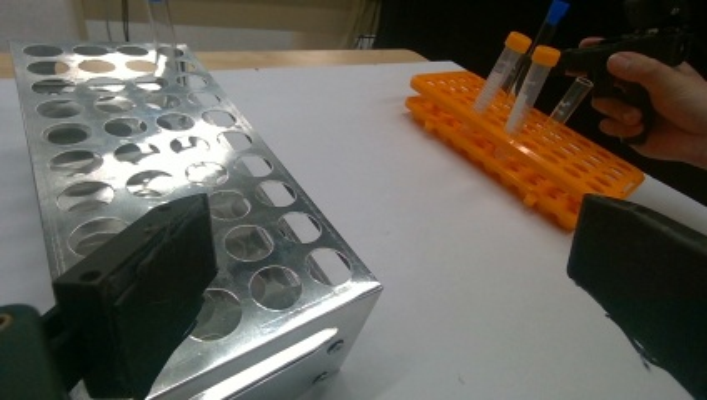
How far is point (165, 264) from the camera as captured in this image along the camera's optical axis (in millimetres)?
68

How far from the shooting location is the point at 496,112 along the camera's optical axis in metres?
0.40

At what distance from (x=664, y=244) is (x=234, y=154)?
0.567 feet

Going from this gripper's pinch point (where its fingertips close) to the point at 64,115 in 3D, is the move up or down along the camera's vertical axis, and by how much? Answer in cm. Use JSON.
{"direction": "up", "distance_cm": 4.3}

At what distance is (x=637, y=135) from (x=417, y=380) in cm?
36.5

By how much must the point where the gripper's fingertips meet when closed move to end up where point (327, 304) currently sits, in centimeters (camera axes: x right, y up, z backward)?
(-1.9, -3.7, -2.3)

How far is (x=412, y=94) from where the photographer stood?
50.5 centimetres

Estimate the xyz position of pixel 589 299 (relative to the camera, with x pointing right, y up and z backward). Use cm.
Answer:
(18.5, -7.8, -28.1)

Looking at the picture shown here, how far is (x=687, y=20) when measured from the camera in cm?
32.5

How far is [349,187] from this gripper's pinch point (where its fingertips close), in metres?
0.20

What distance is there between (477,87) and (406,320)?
0.34 meters

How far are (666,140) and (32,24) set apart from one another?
255.4 cm

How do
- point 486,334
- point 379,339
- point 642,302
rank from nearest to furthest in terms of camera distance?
1. point 642,302
2. point 379,339
3. point 486,334

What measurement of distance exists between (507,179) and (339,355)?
0.27m

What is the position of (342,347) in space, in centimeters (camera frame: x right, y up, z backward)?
(-0.5, -6.8, -16.7)

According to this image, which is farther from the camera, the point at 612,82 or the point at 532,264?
the point at 612,82

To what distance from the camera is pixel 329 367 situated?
0.576ft

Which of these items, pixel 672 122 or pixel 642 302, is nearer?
pixel 642 302

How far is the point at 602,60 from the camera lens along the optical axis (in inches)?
13.72

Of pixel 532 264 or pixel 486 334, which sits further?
pixel 532 264

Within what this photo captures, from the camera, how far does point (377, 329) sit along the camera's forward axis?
214 mm

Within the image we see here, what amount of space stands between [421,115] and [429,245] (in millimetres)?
195

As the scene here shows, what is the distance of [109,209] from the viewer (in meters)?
0.14

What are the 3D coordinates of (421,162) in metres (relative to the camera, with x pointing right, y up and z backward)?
(0.070, 0.039, -0.373)

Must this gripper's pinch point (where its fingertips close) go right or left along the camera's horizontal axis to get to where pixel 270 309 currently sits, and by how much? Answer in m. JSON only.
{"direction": "left", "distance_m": 0.039}

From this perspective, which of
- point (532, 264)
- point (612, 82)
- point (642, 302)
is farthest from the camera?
point (612, 82)

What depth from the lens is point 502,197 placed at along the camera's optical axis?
0.36 metres
